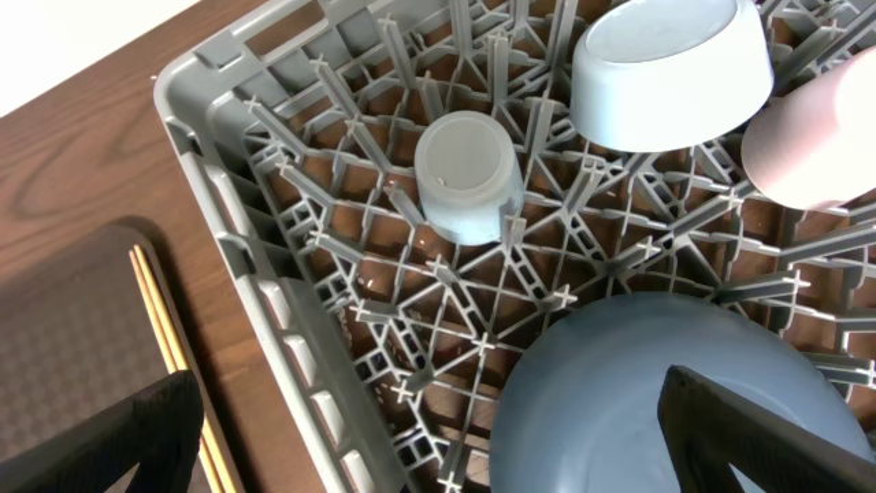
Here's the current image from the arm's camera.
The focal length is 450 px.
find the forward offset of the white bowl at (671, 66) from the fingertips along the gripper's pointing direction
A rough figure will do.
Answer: 18 cm
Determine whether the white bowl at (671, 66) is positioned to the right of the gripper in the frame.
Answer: yes
